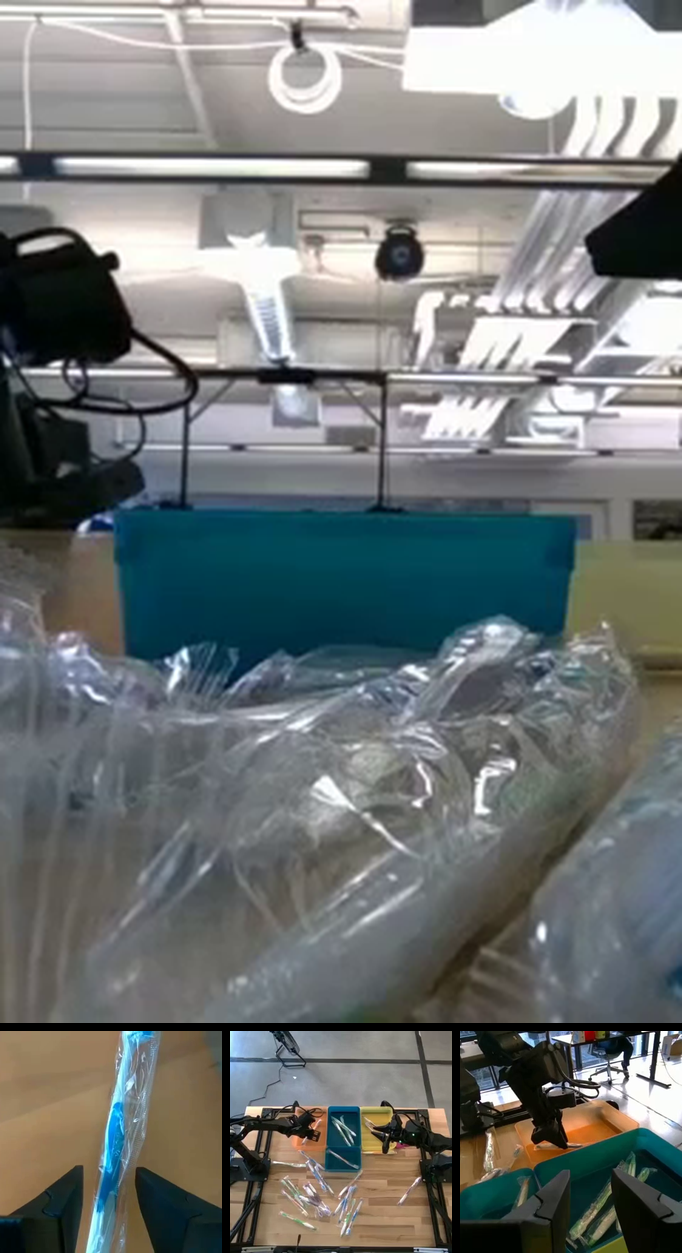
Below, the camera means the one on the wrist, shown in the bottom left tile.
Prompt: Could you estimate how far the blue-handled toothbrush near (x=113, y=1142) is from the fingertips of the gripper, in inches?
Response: 0.8

